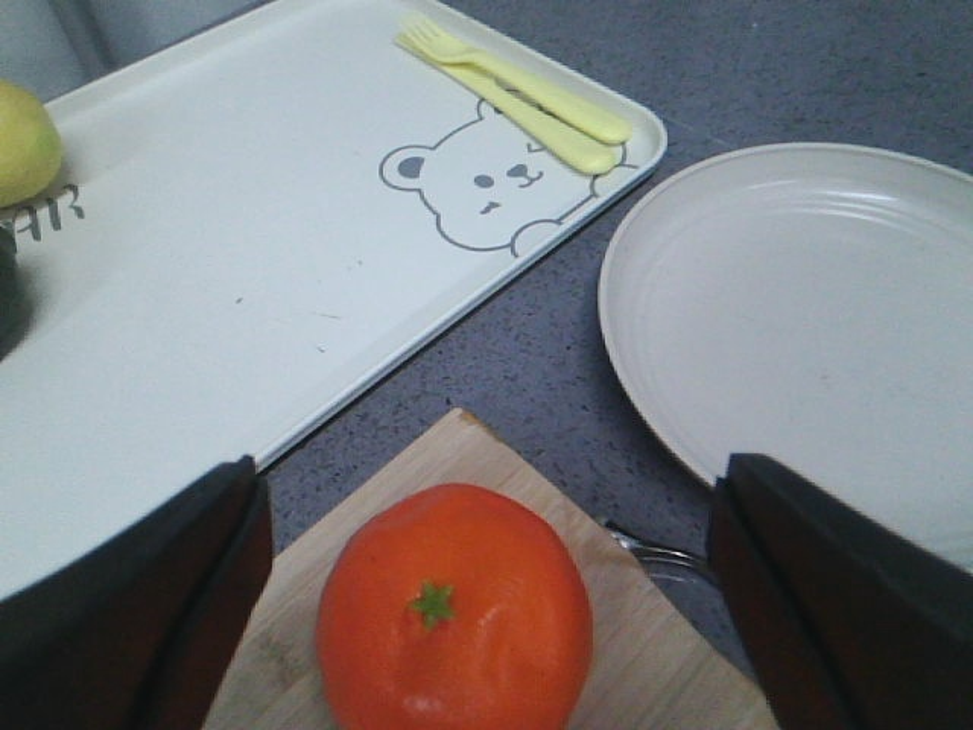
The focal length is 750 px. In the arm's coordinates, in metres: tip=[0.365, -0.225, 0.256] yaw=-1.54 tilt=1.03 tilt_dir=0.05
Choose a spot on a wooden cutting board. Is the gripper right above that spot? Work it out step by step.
Wooden cutting board: pixel (657, 676)
Where the gripper would land: (478, 669)
Error right in the picture ≈ 0.052 m
Error up in the picture ≈ 0.012 m
Picture right, in the arm's axes = (cos(yaw), sin(yaw)) = (cos(-1.54), sin(-1.54)) = (0.031, -1.000)
Picture up, in the arm's axes = (-sin(yaw), cos(yaw)) = (1.000, 0.031)
Move = error right × picture right + error up × picture up = 0.052 × (0.031, -1.000) + 0.012 × (1.000, 0.031) = (0.014, -0.052) m
Target = tip + move = (0.365, -0.225) + (0.014, -0.052) = (0.379, -0.277) m
Distance to move = √(0.014² + (-0.052)²) = 0.054 m
Lined up (within 0.02 m)? 0.054 ≥ 0.02, so no
